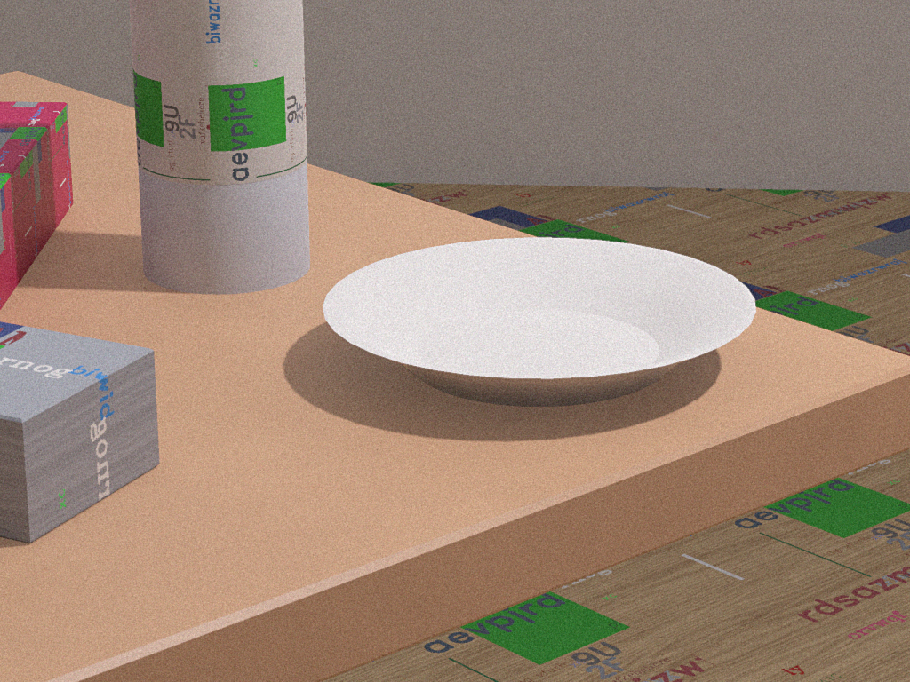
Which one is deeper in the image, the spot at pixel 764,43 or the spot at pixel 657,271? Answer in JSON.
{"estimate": "spot at pixel 764,43"}
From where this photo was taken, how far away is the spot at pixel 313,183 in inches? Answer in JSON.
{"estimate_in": 44.0}
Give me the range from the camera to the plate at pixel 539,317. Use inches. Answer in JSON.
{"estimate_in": 37.5}
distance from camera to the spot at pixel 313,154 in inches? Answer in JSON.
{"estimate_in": 148.6}
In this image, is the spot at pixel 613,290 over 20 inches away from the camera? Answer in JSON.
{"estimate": true}
